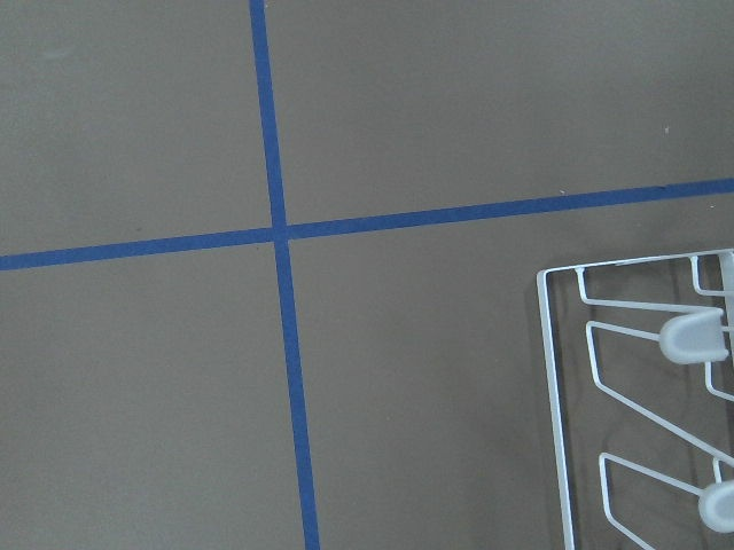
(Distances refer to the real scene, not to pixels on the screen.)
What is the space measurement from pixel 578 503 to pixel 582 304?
139 millimetres

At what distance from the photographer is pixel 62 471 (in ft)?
1.222

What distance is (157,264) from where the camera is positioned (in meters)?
0.376

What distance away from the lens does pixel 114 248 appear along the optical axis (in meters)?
0.377

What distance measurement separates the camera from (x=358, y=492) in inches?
14.60

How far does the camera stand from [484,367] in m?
0.373

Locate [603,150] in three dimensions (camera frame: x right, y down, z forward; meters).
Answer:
(0.168, -0.090, 0.377)

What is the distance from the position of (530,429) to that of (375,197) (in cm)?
19.5

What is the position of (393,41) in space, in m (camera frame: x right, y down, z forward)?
(0.019, -0.168, 0.380)

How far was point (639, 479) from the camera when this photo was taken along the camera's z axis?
1.209 ft

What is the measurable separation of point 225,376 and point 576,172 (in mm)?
286

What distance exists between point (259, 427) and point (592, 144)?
1.011 ft

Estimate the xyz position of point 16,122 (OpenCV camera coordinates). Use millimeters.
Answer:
(-251, -111, 380)

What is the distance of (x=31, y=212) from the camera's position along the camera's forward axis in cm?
37.8

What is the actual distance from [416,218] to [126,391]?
9.36 inches

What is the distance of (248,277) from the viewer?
14.79 inches

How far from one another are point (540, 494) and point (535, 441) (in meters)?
0.037

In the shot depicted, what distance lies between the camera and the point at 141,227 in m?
0.377
